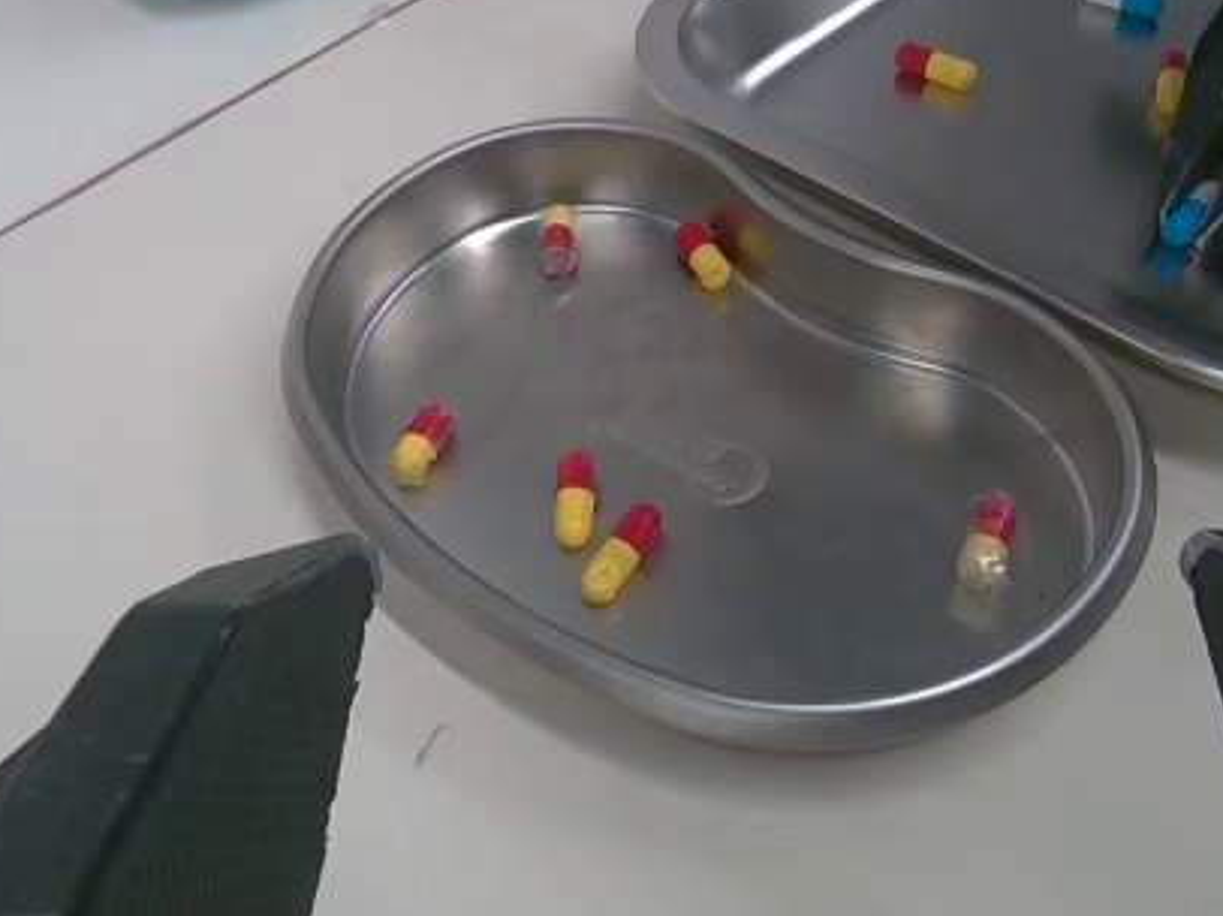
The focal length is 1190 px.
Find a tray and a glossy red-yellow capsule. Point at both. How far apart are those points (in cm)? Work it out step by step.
Tray: pixel (814, 417), depth ~ 24.1 cm
Glossy red-yellow capsule: pixel (634, 540), depth ~ 22.0 cm
Gap across the image ~ 4.3 cm
Depth gap = 24.1 - 22.0 = 2.1 cm
Distance = sqrt(gap across the image**2 + depth gap**2) = sqrt(4.3**2 + 2.1**2) = 4.8 cm
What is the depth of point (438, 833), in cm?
18.7
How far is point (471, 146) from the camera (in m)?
0.269
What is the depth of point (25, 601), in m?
0.223
